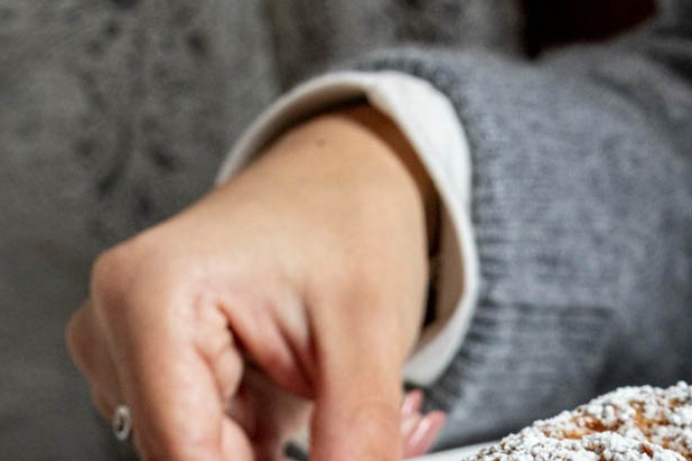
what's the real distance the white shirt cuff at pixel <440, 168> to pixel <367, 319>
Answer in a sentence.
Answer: The segment joining the white shirt cuff at pixel <440, 168> and pixel <367, 319> has a length of 0.100 m.
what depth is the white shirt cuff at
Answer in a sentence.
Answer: In this image, the depth of the white shirt cuff is roughly 0.684 m.
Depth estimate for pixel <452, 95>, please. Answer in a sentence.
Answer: From the viewpoint of this photo, pixel <452, 95> is 0.712 m away.
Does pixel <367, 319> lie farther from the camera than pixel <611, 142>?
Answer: No
